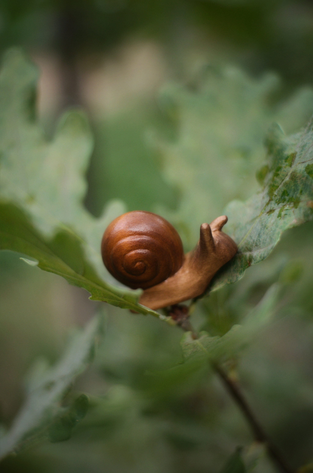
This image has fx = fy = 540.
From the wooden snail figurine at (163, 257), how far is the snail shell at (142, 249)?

0.008 meters.

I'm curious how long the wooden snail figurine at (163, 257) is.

0.042 meters.

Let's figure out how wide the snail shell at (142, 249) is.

0.027 meters.

